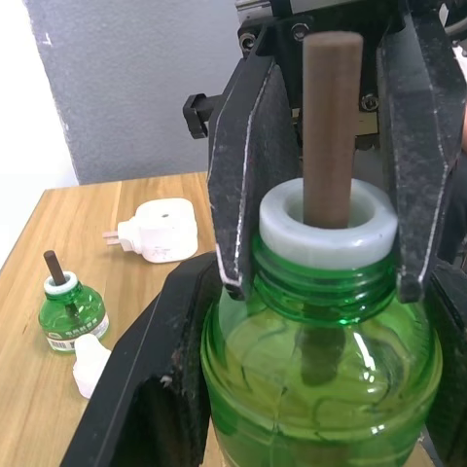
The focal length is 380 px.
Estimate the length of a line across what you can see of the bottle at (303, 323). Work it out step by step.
Physical size ~ 3.9 cm
Edges: (205, 323), (428, 323)
Size in pixels = 428 - 205 = 223 px
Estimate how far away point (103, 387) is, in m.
0.057
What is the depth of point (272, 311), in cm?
6.1
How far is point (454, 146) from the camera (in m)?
0.062
